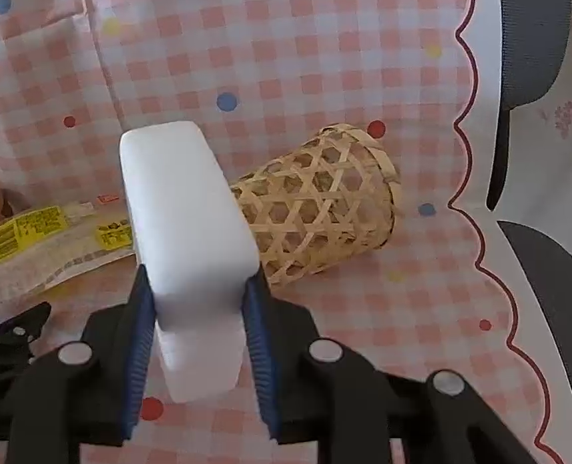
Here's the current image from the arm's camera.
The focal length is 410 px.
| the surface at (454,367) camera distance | 22.6 centimetres |
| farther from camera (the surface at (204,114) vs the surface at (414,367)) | the surface at (204,114) |
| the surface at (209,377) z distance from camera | 14.3 centimetres |
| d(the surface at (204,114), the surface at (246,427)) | 21.4 centimetres |
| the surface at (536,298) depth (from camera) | 25.5 centimetres |
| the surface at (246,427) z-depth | 19.9 centimetres |
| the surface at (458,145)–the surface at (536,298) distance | 13.5 centimetres |
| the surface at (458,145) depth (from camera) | 30.8 centimetres |
